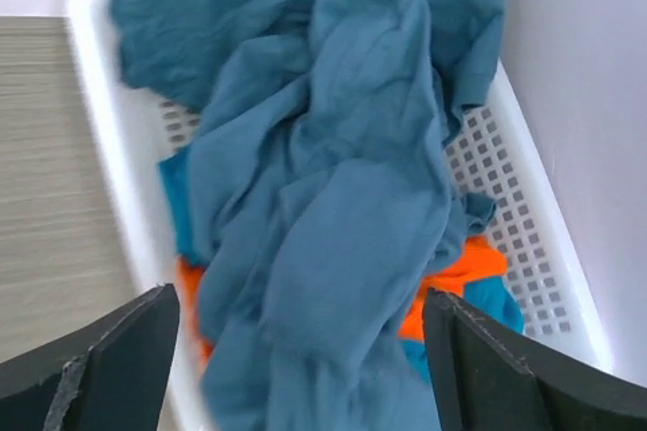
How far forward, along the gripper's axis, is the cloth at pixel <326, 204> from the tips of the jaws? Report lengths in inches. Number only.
3.9

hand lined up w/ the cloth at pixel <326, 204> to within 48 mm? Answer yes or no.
no

